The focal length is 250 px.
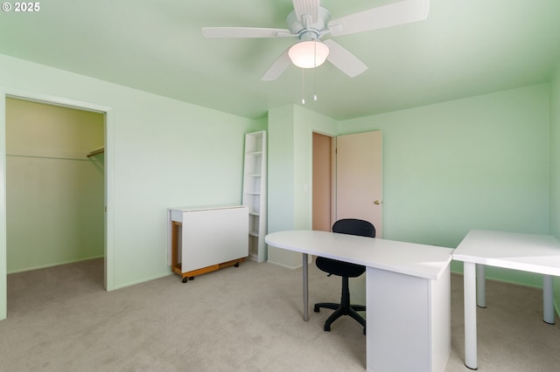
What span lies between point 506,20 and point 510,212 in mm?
2278

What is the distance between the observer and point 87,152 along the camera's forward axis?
4.00 m

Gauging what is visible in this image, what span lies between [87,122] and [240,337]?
4.08 m

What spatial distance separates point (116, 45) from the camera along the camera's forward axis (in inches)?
79.9

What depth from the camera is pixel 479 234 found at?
226 cm

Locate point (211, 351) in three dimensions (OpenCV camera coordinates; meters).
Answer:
(-0.48, 1.17, 1.79)

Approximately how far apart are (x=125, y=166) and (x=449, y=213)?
13.5ft

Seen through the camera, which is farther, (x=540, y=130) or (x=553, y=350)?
(x=540, y=130)

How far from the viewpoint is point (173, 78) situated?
2.65 m

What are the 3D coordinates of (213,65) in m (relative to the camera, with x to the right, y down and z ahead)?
(-0.61, -1.12, 2.35)

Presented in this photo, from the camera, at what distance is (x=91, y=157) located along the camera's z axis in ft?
13.3

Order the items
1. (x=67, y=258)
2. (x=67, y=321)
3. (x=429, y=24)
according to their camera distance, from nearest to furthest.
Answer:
(x=429, y=24) → (x=67, y=321) → (x=67, y=258)

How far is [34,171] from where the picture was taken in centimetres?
353

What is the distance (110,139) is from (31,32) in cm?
113

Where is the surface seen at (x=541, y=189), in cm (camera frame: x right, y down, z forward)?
(293, 4, 285)

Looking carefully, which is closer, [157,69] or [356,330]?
[356,330]

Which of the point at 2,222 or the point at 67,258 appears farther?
the point at 67,258

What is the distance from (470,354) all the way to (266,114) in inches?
141

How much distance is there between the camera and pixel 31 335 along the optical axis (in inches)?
77.0

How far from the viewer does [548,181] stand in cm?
282

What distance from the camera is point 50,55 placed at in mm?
2188

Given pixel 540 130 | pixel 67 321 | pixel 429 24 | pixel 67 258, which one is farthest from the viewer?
pixel 67 258

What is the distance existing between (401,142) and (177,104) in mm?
3238
